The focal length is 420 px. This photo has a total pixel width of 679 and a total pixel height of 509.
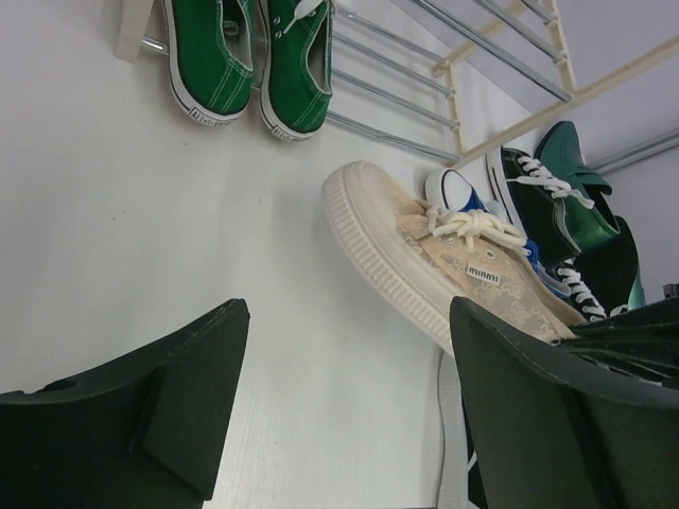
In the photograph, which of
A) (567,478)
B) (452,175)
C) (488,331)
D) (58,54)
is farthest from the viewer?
(452,175)

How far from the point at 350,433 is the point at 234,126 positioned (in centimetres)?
33.0

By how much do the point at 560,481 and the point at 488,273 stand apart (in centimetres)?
24.4

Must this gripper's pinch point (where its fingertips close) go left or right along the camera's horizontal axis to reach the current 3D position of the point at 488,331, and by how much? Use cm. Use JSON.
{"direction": "right", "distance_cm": 3.6}

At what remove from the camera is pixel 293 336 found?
400mm

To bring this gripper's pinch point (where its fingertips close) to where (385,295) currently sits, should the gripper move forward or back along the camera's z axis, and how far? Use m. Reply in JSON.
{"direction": "forward", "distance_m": 0.157}

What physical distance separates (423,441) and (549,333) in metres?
0.232

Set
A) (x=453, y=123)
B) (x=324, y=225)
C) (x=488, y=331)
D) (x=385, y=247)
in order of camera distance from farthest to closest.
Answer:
(x=453, y=123) > (x=324, y=225) > (x=385, y=247) > (x=488, y=331)

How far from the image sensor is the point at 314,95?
0.366m

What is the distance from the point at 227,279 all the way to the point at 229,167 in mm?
114

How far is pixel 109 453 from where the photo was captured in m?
0.065

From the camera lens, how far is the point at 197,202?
0.379 meters

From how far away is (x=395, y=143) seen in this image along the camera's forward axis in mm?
565

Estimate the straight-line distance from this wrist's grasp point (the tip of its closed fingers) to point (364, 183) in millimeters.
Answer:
190

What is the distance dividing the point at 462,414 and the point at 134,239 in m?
0.374

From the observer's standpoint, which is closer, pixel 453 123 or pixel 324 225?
pixel 324 225

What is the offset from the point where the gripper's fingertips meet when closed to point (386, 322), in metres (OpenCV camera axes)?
(0.047, 0.058, 0.323)

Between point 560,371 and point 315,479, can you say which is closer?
point 560,371

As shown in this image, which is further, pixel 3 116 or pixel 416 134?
pixel 416 134

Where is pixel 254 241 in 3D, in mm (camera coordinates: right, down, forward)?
(-88, -14, 402)

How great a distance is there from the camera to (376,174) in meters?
0.335

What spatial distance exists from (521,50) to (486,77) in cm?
7.4

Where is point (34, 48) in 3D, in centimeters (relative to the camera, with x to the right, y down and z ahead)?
(-25.1, -16.8, 33.2)

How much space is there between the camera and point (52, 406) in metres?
0.053

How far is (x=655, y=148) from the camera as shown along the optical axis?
88.0 cm

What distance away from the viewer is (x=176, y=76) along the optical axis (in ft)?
1.128

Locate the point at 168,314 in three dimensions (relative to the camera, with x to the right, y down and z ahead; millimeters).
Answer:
(-145, 49, 339)
